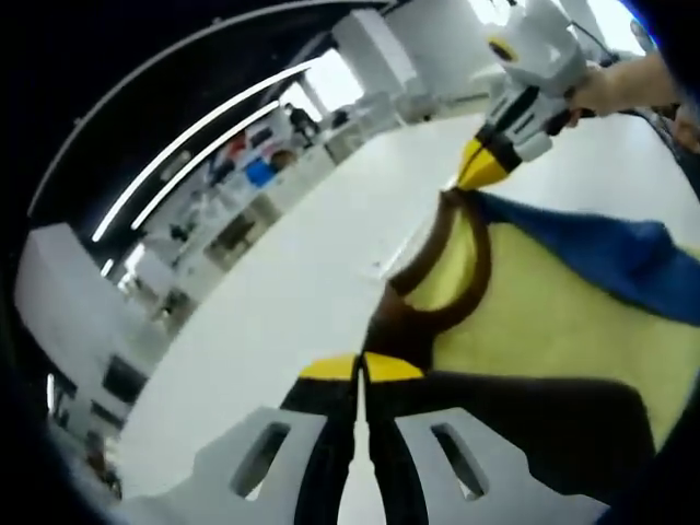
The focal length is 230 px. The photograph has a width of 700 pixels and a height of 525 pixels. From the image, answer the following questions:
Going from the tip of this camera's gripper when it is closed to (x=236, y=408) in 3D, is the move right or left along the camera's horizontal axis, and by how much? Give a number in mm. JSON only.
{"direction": "left", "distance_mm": 192}

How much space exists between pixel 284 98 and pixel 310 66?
1.421 m

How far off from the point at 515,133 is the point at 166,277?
234.3 centimetres

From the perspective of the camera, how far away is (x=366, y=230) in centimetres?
45.0

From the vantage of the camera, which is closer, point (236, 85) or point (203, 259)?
point (203, 259)

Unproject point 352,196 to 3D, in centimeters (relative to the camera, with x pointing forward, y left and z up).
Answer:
(61.0, 1.6, 16.3)

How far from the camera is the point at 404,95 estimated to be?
2756 millimetres

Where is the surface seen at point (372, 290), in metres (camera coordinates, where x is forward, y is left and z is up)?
(0.327, -0.019, -0.047)

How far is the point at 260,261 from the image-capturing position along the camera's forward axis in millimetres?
621

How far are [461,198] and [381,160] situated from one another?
0.586 m

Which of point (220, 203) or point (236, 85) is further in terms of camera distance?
point (236, 85)

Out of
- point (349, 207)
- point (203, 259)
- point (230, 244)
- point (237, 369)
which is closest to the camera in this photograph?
point (237, 369)

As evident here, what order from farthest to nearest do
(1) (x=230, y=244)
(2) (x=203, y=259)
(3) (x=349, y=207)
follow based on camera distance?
(1) (x=230, y=244) > (2) (x=203, y=259) > (3) (x=349, y=207)

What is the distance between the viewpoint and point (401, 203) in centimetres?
45.6

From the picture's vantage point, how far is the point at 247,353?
0.359 metres

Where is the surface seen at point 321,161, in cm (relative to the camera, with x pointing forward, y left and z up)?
(219.0, 38.1, 96.7)

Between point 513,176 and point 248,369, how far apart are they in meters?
0.575

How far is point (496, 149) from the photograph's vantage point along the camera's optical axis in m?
0.157

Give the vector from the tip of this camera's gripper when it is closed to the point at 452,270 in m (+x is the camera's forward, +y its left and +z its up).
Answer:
(0.051, -0.077, 0.040)

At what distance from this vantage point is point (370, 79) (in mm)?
3537

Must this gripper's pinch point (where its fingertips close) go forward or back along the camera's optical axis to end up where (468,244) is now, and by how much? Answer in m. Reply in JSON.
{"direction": "forward", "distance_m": 0.057}

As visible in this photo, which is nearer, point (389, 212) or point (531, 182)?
point (531, 182)

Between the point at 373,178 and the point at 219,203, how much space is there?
5.801 ft

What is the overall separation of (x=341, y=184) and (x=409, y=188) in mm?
313

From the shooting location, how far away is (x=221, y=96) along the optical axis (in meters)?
3.211

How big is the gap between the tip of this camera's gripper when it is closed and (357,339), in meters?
0.162

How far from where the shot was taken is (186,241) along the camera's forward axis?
453.3cm
